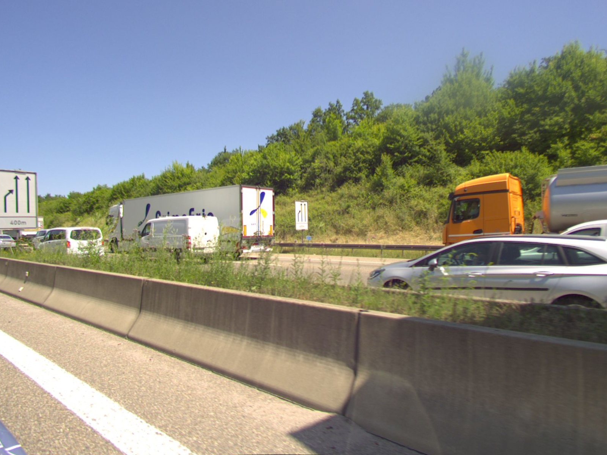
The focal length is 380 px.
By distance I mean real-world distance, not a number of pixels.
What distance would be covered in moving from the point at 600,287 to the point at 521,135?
29.5 metres

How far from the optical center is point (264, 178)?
4182 centimetres

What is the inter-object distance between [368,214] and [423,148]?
854cm

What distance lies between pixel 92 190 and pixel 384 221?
66660 millimetres

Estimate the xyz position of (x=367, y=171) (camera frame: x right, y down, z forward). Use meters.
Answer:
(5.94, -5.15, 35.84)

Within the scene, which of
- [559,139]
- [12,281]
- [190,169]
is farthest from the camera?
[190,169]

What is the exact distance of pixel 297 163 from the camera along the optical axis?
41785 millimetres

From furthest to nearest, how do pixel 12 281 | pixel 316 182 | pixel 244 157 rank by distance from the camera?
pixel 244 157 → pixel 316 182 → pixel 12 281

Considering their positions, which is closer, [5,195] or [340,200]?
[5,195]

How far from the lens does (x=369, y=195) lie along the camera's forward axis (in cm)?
3136

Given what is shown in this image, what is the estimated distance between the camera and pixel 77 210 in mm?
65246

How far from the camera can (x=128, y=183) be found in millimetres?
67295

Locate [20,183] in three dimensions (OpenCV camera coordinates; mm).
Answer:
(-9955, -1497, 12797)

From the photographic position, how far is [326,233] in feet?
100

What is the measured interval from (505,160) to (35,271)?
28075 millimetres

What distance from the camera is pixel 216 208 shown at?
69.8ft

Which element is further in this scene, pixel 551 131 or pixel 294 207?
pixel 551 131

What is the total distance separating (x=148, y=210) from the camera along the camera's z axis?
2593 cm

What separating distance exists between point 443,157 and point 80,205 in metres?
62.4

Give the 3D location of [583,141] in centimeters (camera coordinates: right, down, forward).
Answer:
(1898, -564, 2679)

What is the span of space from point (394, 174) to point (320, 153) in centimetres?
1190

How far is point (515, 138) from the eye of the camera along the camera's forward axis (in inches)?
1212

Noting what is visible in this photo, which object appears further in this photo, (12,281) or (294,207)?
(294,207)
